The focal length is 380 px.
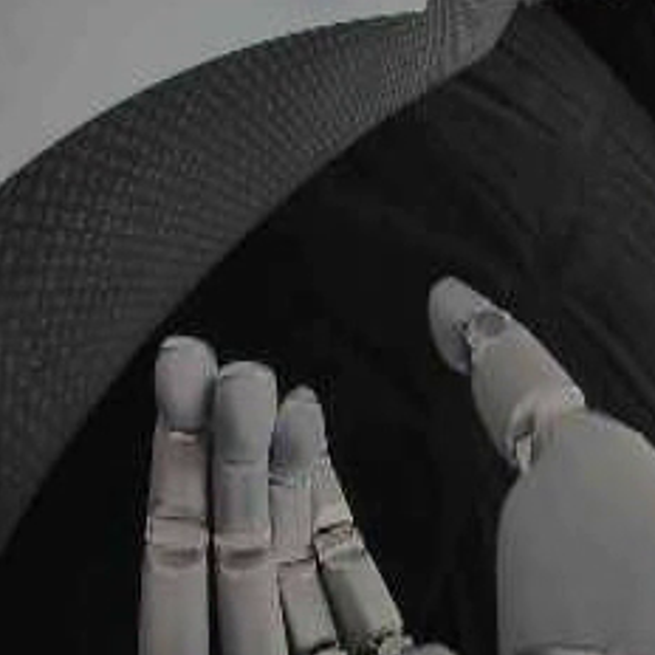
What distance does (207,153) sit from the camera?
0.23 m

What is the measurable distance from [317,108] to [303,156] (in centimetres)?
4.0

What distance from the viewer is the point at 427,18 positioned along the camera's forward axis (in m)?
0.35

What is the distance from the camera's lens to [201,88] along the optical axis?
190mm

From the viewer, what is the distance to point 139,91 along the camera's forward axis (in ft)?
0.51

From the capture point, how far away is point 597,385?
0.82m

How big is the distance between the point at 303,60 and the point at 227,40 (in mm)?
80

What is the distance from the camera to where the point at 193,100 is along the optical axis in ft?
0.62

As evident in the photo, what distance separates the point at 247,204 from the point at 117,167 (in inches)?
5.24

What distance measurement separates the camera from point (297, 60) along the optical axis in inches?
9.58

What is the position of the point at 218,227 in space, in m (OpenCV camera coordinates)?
(-0.080, -0.060, 0.280)

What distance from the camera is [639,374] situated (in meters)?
0.88

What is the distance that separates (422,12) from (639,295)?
120.9 cm

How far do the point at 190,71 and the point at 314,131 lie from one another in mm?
163

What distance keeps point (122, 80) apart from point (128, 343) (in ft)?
0.47

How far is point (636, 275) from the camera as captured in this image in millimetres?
1076

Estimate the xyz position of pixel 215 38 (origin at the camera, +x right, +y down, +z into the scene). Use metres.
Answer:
(-0.058, -0.114, 0.172)

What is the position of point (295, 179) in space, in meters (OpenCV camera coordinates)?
(-0.031, -0.107, 0.345)
